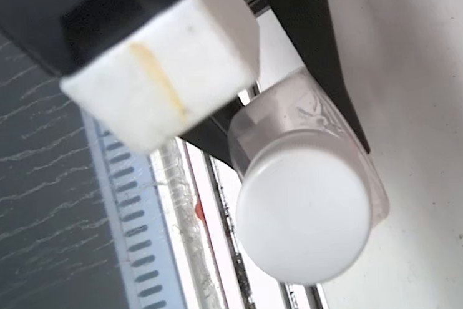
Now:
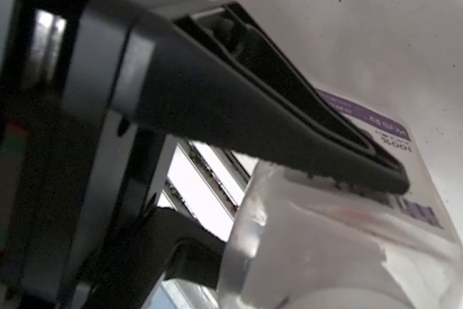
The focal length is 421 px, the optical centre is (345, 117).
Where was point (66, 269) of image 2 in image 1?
moved
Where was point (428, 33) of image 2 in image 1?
[443, 43]
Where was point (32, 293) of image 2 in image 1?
moved
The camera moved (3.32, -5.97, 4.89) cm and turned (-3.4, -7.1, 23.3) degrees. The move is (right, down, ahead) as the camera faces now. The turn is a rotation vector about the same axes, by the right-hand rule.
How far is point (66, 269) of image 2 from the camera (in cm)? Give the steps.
Match in image 1: it moved, so can't triangulate
Estimated depth ≈ 10.2 cm
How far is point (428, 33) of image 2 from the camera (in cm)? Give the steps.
Match in image 1: (443, 43)
Lens distortion: small, but non-square pixels can throw off triangulation
Estimated depth ≈ 28.1 cm
